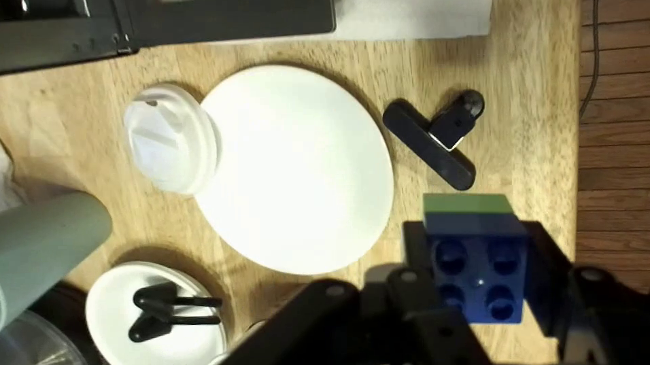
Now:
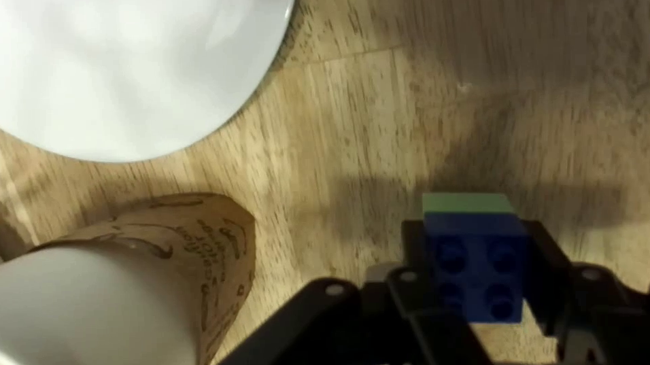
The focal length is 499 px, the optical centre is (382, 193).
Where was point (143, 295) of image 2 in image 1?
hidden
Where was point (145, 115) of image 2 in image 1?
[306, 252]
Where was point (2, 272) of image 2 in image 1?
hidden
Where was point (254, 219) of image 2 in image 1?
hidden
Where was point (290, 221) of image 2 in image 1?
hidden
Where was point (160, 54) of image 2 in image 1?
[319, 227]
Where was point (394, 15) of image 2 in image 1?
hidden
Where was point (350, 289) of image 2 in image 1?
on the gripper
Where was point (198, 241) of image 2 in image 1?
hidden
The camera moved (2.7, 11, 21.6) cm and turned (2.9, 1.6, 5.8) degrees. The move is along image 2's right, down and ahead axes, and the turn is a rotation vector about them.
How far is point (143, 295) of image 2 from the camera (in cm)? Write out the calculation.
In image 1: hidden, so can't triangulate
Depth ≈ 15.5 cm
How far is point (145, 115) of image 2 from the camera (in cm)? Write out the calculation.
In image 1: (306, 252)
Lens distortion: small
With the camera's turn undone = (306, 252) rotated by (-2.9, -1.6, -5.8) degrees = (299, 286)
Parallax in y = 286 - 115 = 171 px
Pixels from centre = 286 - 193 = 93 px
Depth = (focal length × move down - pixels from centre × move ahead) / parallax = (499 × 11 - 93 × 21.6) / 171 = (5489 - 2008.8) / 171 = 3480.2 / 171 = 20.4 cm
